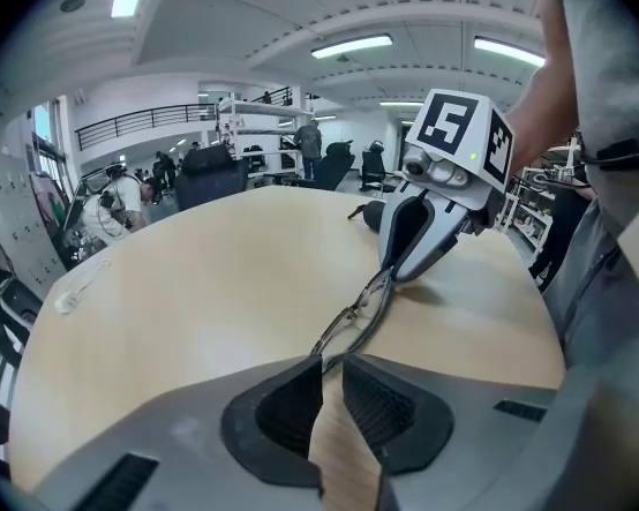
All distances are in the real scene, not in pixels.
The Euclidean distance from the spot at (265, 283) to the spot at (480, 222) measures 26 cm.
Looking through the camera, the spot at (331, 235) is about 32 cm away.
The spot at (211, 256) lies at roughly 28 cm from the camera.
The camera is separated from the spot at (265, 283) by 22 cm.
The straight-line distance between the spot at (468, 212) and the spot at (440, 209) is 3 cm.
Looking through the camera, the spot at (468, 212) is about 13 cm away.
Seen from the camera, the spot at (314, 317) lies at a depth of 17 cm.
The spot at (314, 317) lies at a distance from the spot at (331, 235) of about 19 cm.
